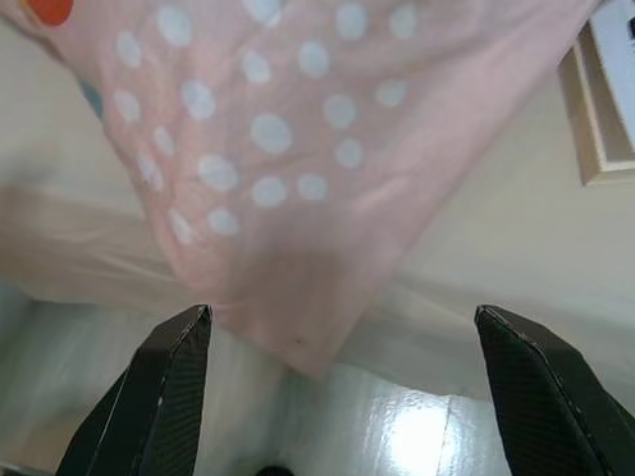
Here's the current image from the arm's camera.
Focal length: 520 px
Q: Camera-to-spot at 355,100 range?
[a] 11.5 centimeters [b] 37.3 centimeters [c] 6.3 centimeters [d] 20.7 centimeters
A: d
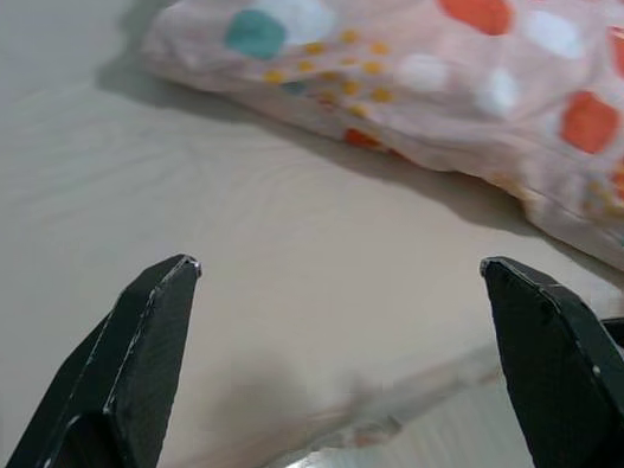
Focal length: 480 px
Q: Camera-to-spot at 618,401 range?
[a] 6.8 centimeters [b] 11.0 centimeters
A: a
